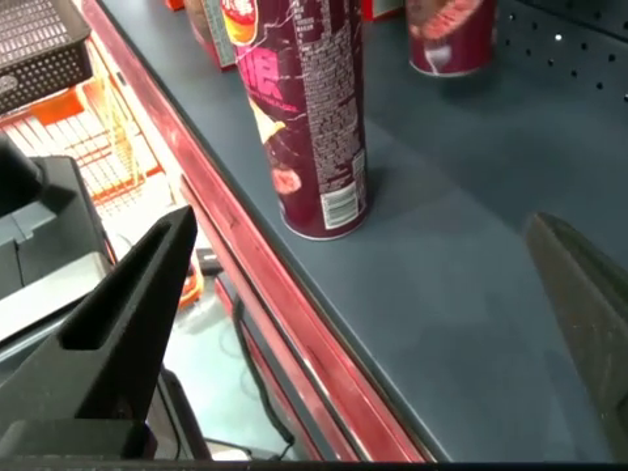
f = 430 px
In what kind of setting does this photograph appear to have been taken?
It appears to have been taken in a shop, beside a display shelf.
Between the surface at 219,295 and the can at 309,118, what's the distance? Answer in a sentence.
A string stretched from the surface at 219,295 to the can at 309,118 would measure 1.126 m.
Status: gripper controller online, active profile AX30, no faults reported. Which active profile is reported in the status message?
Profile AX30
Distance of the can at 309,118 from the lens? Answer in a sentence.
The can at 309,118 appears at a camera distance of 0.238 m.
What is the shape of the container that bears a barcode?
The container is cylindrical.
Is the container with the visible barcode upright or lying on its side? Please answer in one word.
Upright
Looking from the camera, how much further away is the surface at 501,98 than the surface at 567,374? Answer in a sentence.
From the camera, the surface at 501,98 is more distant than the surface at 567,374 by 0.155 m.
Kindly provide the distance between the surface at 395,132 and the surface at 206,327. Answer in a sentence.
Taking depth into account, the surface at 395,132 and the surface at 206,327 are 1.052 m apart.
